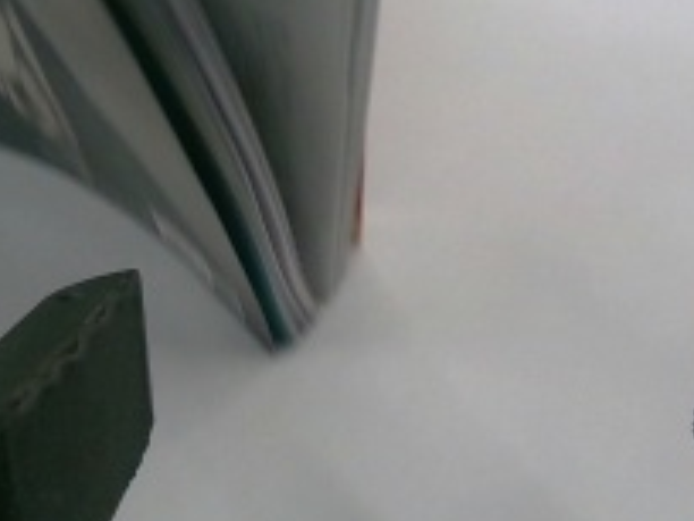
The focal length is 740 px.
### farther from camera: the spot at pixel (464,35) or the magazine @ (301,202)? Tell me briefly. It may not be in the frame, in which case answer "absent".
The spot at pixel (464,35) is the more distant one.

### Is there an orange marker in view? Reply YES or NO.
NO

### What depth would a depth sensor at the camera report for the spot at pixel (192,349)? Report lengths in centimetres. Tell me briefly.
20.3 cm or so.

